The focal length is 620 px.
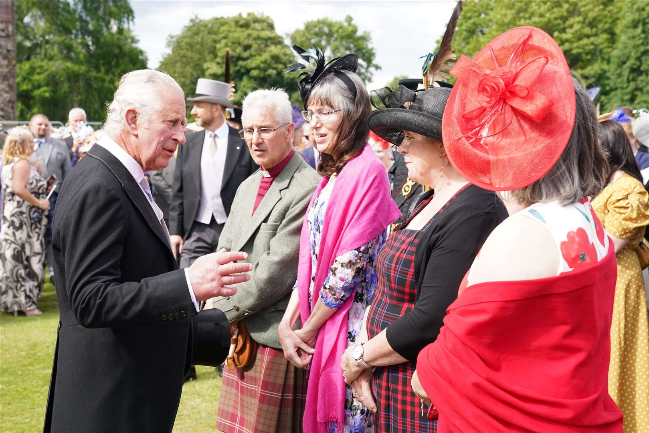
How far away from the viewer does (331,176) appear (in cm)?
346

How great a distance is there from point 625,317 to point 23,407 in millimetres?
4811

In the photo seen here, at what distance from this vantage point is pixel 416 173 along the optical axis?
2.72 meters

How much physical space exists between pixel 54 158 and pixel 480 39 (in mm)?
39532

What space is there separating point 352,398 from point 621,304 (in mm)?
2199

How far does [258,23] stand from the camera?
177 ft

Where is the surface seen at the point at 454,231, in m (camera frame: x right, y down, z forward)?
(0.50, 0.06, 2.38)

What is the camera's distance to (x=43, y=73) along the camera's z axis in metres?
31.4

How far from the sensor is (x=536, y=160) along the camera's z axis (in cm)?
177

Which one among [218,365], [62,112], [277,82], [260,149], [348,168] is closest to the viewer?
[218,365]

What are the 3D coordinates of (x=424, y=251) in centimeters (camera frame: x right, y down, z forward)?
(39, 14, 246)

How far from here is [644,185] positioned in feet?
15.6

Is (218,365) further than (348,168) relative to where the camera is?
No

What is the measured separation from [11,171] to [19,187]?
235mm

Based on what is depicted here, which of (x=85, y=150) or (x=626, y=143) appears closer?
(x=626, y=143)

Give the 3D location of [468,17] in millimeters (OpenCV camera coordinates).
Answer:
(10991, -15274, 47531)

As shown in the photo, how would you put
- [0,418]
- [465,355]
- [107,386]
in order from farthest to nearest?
[0,418] > [107,386] > [465,355]

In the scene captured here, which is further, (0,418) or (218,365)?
(0,418)

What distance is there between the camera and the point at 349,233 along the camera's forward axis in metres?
3.08

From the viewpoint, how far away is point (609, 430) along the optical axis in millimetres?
1817

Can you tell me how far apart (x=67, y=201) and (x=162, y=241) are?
1.18 ft

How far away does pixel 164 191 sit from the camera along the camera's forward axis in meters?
6.81

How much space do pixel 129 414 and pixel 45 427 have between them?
1.34ft
